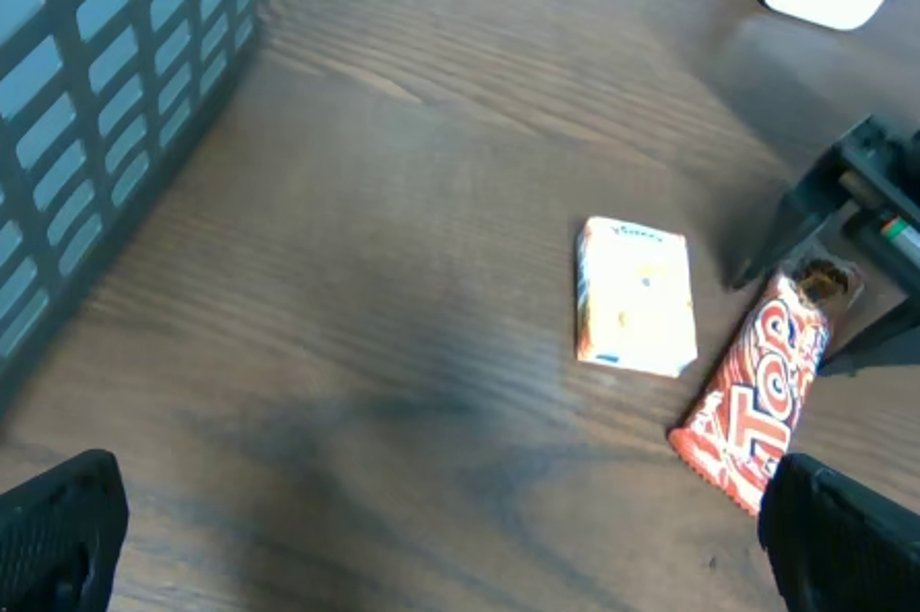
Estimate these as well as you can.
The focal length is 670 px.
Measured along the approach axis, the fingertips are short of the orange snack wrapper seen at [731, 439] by 6.5 inches.
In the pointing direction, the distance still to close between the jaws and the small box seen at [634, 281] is 8.5 inches.
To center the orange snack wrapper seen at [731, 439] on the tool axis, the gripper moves 5.2 inches to the right and 5.4 inches down.
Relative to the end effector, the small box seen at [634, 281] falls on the right.
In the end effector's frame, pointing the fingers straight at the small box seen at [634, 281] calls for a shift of 3.7 inches to the right and 3.2 inches down.
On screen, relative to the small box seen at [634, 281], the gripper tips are lower.
